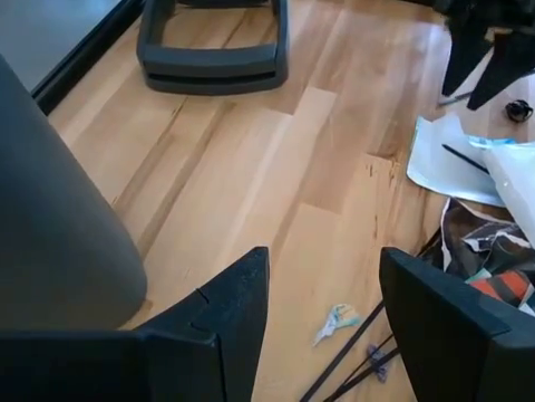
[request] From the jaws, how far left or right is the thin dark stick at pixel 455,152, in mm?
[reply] right: 173 mm
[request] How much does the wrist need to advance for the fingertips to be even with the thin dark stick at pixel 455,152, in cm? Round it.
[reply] 29 cm
